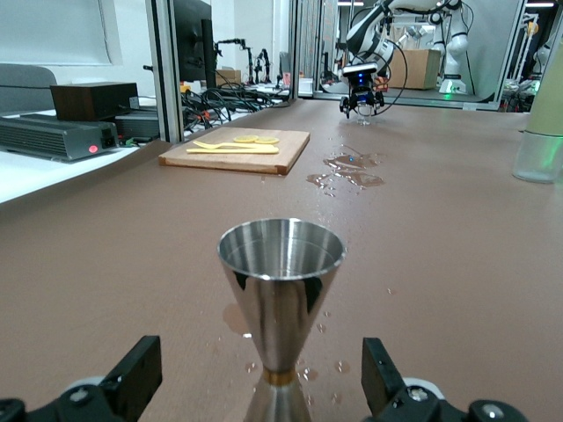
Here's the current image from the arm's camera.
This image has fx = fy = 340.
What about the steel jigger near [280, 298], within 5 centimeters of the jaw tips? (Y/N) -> N
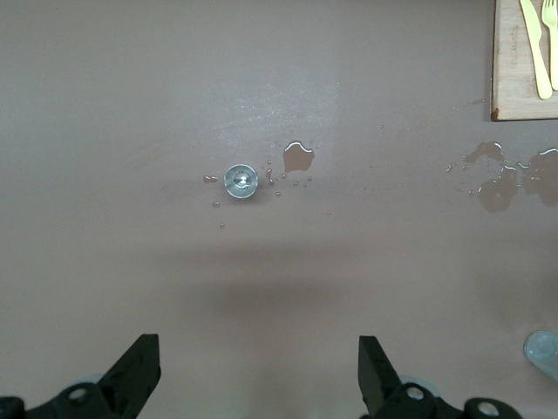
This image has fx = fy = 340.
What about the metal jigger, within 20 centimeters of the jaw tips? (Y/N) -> N
